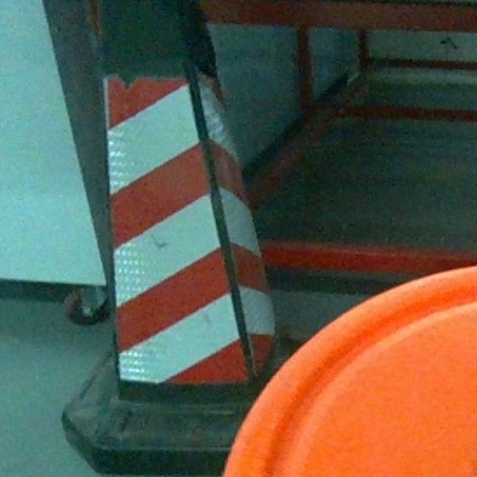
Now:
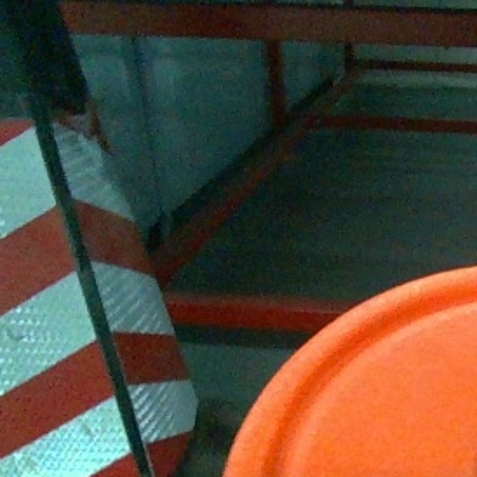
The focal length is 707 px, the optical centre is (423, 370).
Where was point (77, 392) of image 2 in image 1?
[202, 289]
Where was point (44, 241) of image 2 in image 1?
[188, 169]
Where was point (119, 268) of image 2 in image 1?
[233, 196]
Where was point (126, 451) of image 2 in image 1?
[235, 338]
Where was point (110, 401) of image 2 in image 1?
[226, 296]
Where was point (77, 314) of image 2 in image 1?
[206, 227]
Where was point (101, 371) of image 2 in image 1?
[221, 273]
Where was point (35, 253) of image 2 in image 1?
[180, 178]
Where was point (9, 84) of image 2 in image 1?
[172, 52]
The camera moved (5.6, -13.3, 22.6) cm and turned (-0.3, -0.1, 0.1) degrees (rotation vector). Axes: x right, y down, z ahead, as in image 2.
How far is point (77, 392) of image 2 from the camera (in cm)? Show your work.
In image 1: (202, 289)
Lens distortion: small
With the camera's turn undone = (202, 289) rotated by (0.3, 0.1, -0.1) degrees = (203, 286)
Shift in x = 203 - 77 = 126 px
Pixels from centre = 203 - 423 = -220 px
Depth = (focal length · move right - pixels from centre · move ahead) / shift = (707 · 5.6 - (-220) · 22.6) / 126 = (3959.2 - (-4972)) / 126 = 8931.2 / 126 = 70.9 cm
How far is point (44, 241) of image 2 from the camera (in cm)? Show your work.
In image 1: (188, 169)
Lens distortion: small
With the camera's turn undone = (188, 169) rotated by (0.3, 0.1, -0.1) degrees = (189, 166)
Shift in x = 189 - 44 = 145 px
Pixels from centre = 189 - 423 = -234 px
Depth = (focal length · move right - pixels from centre · move ahead) / shift = (707 · 5.6 - (-234) · 22.6) / 145 = (3959.2 - (-5288.4)) / 145 = 9247.6 / 145 = 63.8 cm
